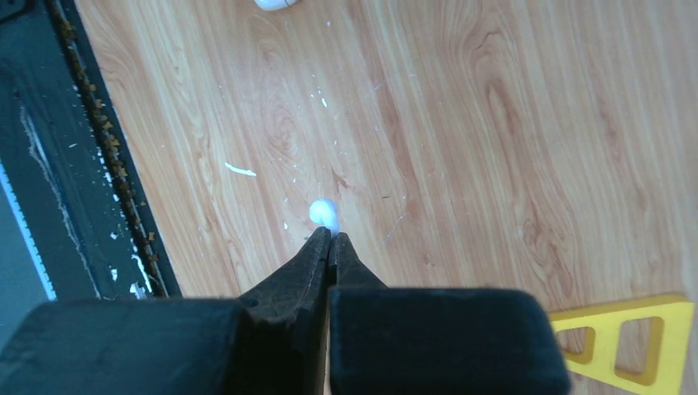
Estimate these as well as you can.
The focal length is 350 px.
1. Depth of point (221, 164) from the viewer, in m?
0.354 meters, roughly.
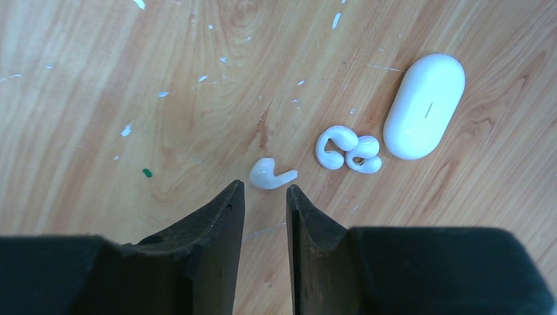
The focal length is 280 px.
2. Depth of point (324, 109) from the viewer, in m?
0.172 meters, roughly.
